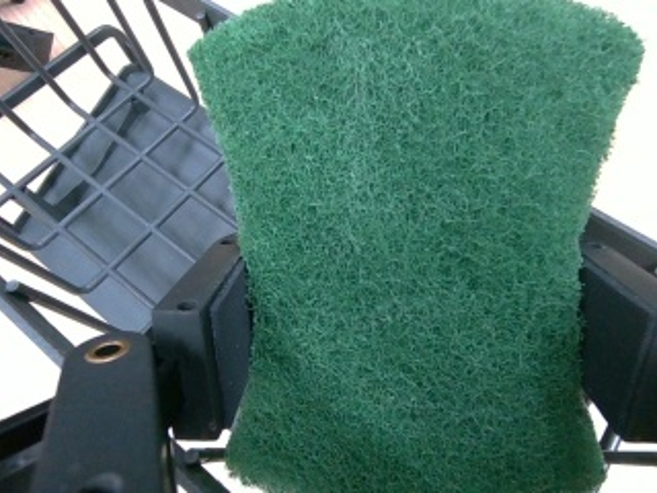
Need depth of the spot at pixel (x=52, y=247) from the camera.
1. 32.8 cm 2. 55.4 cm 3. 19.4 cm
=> 3.
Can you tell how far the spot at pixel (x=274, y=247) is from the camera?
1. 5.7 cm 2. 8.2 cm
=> 2.
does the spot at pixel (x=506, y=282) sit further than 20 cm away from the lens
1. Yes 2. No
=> 2.
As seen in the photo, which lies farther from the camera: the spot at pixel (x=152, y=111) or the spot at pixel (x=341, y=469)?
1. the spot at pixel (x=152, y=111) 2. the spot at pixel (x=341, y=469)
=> 1.
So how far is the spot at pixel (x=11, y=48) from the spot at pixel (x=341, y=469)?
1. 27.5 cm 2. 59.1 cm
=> 1.
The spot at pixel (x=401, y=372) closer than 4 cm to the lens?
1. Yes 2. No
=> 2.
